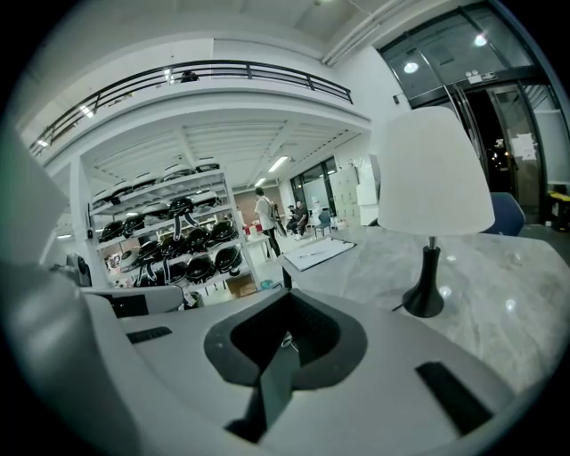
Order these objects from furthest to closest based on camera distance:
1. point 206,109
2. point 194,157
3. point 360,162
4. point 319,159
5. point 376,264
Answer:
point 319,159
point 360,162
point 194,157
point 206,109
point 376,264

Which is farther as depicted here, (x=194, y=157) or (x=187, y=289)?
(x=194, y=157)

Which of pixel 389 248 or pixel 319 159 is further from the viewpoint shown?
pixel 319 159

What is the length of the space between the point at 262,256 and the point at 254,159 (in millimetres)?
2943

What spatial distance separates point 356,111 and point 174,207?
371.4 centimetres

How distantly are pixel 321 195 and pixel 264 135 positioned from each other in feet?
9.472

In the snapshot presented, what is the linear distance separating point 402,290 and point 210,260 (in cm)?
195.9

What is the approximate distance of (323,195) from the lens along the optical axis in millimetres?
4744

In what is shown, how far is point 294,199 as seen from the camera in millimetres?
5572

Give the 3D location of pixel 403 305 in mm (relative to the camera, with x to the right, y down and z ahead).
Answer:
(258, 184, 219)

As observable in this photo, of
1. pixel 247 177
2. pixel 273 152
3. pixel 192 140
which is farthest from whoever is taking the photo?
pixel 247 177

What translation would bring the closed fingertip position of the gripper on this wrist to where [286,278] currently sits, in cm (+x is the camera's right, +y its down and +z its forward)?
(-0.6, 25.6, 63.1)

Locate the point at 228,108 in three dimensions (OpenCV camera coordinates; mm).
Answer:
(-752, -1448, 1291)

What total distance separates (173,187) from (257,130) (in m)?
1.993

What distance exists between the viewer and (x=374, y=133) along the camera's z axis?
8.233ft

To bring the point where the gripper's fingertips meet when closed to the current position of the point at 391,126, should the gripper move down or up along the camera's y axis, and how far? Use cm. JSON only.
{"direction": "up", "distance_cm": 20.3}

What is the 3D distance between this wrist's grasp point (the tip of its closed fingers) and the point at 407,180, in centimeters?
21.1

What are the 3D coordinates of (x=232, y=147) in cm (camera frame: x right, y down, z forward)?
(-130.2, -179.3, 277.2)

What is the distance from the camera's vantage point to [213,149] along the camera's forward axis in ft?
8.371

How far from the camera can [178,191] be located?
1585 millimetres

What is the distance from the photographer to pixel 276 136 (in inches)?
111.75

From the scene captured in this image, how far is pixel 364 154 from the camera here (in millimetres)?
2918

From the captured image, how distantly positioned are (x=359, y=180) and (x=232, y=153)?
10.615 feet

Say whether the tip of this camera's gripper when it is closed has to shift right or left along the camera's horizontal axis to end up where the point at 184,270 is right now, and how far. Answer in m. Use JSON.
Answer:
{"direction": "left", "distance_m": 1.338}

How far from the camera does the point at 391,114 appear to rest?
2.008 m

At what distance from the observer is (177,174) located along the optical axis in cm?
121.7
